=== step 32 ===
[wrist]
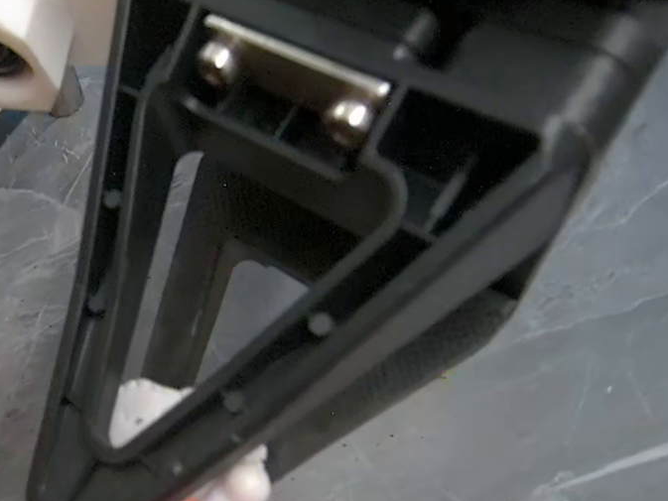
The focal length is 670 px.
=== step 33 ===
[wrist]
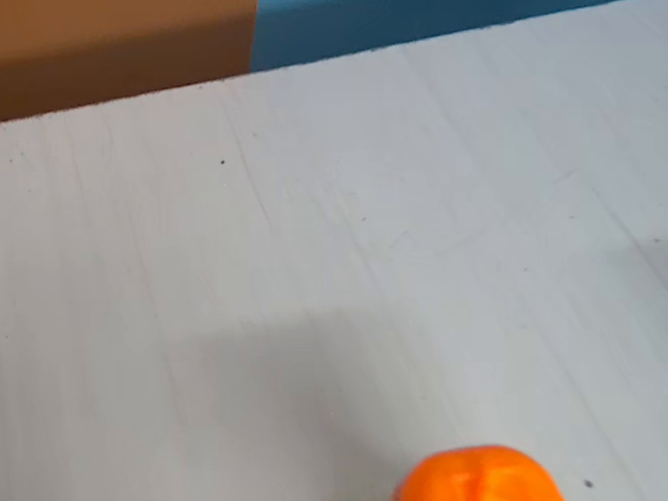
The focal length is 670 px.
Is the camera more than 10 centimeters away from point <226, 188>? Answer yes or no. Yes
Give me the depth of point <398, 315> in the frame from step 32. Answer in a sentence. Point <398, 315> in the frame from step 32 lies at roughly 8.9 centimeters from the camera.
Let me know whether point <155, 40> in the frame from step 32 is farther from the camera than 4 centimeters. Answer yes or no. Yes
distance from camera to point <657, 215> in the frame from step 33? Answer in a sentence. The range from the camera to point <657, 215> in the frame from step 33 is 21.9 centimeters.
